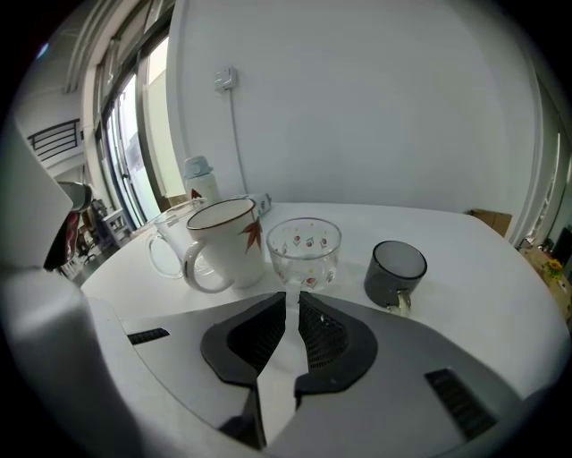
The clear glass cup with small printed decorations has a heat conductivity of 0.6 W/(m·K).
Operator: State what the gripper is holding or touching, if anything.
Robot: The gripper doesn't appear to be holding anything.
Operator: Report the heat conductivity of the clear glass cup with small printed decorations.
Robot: The clear glass cup's heat conductivity is 0.6 W/(m·K).
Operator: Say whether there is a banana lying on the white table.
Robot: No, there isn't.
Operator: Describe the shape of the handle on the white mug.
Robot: A curved loop
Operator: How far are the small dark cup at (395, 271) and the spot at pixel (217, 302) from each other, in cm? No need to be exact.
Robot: Approx. 19 centimeters
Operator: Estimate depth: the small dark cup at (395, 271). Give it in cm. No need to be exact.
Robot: Approx. 10 centimeters
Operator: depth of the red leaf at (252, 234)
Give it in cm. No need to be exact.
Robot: Approx. 13 centimeters
